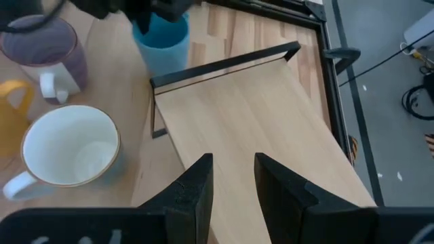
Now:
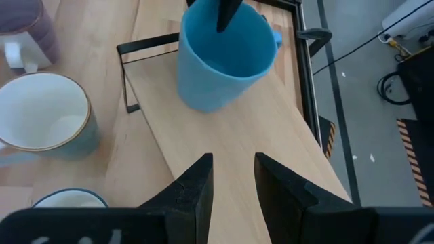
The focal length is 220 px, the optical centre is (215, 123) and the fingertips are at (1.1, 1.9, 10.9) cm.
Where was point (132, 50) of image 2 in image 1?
[166, 83]
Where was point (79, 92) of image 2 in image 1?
[109, 123]
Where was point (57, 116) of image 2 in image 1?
[86, 143]
